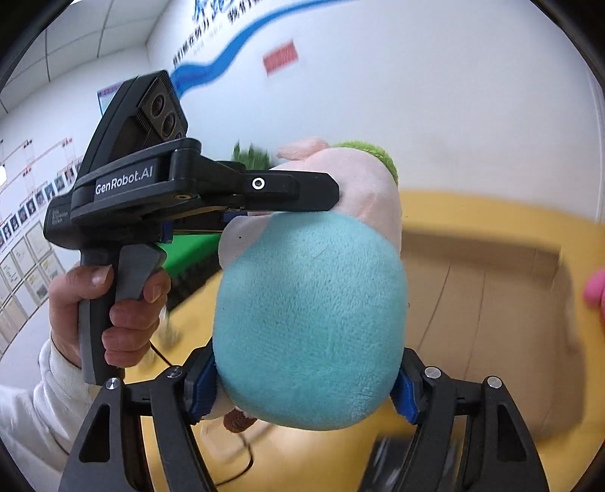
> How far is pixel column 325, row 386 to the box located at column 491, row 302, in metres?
0.403 m.
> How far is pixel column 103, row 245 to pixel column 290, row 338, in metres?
0.112 m.
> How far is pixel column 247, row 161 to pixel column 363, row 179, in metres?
1.288 m.
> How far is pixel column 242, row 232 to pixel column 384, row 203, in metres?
0.060 m.
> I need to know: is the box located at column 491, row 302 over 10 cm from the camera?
Yes.
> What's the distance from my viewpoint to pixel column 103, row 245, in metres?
0.093 m.
